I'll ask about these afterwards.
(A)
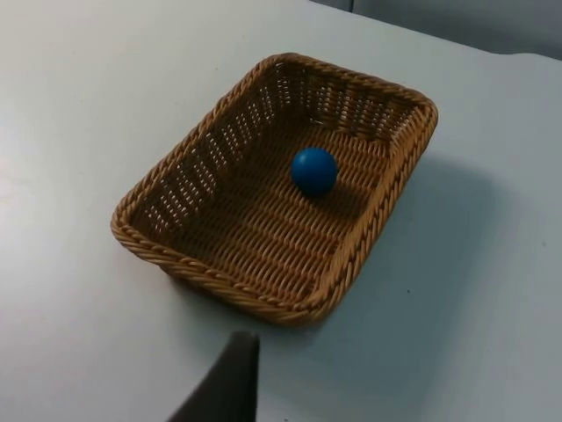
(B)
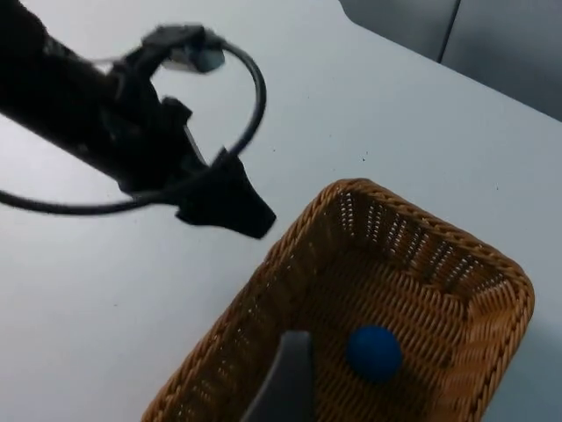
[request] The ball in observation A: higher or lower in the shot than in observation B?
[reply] higher
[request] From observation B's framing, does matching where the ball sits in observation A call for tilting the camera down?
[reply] yes
